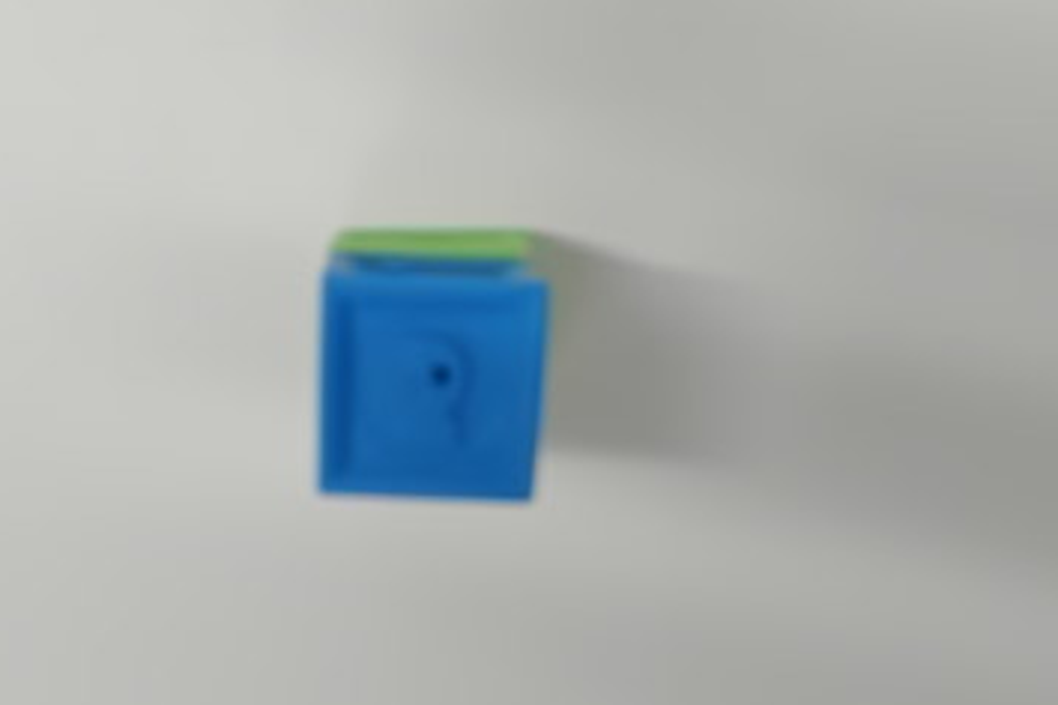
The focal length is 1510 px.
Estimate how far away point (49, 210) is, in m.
0.45
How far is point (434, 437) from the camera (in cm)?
36.3
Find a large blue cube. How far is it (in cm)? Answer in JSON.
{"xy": [431, 312], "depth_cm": 35.7}
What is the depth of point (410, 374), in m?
0.36
